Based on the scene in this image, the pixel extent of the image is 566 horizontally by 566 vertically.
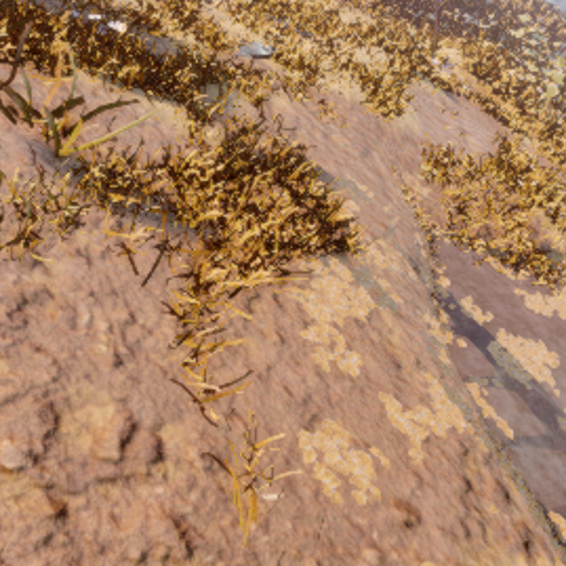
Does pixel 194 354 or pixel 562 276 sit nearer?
pixel 194 354

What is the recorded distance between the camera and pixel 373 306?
26.5ft

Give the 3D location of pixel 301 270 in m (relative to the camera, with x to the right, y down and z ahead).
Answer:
(0.24, -0.19, 7.91)

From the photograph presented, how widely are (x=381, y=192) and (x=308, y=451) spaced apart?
6194 millimetres

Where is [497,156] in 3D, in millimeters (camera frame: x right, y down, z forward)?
(5032, -2989, 15162)

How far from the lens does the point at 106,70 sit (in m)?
9.28

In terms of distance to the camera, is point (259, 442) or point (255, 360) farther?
point (255, 360)

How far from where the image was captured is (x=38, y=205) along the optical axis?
645cm

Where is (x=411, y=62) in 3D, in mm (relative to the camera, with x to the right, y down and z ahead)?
(3587, -6177, 17915)

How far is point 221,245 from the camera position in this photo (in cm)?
747

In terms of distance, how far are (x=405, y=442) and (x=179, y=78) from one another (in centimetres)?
607

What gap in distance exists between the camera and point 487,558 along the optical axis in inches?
236

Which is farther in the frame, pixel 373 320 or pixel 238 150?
pixel 238 150

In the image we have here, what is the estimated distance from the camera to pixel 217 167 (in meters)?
7.89

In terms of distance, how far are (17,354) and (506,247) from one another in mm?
10188

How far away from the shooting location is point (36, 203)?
6460mm

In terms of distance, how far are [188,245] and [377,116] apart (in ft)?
25.7

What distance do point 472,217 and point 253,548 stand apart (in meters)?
9.25

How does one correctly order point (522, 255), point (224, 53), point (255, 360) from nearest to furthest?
point (255, 360) < point (224, 53) < point (522, 255)

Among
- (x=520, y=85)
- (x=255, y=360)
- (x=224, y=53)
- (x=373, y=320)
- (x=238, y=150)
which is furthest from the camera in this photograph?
(x=520, y=85)

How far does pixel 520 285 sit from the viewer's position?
40.6ft

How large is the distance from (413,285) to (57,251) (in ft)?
16.4

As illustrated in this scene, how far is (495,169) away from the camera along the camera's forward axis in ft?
48.8
